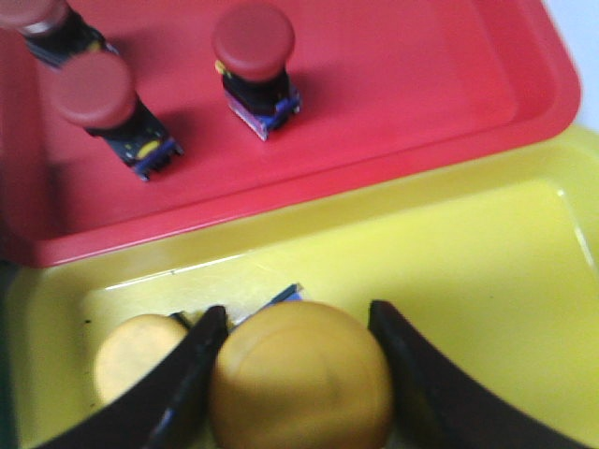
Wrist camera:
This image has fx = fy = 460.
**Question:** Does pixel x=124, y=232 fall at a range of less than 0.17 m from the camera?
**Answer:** no

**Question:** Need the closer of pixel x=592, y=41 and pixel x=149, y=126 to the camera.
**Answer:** pixel x=149, y=126

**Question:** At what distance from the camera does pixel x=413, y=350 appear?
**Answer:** about 0.088 m

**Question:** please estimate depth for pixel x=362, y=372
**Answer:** about 0.087 m

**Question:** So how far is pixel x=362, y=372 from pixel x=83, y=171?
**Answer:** about 0.243 m

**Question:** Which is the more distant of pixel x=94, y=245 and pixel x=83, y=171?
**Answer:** pixel x=83, y=171

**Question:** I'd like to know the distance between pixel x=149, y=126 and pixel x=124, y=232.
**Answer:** about 0.056 m

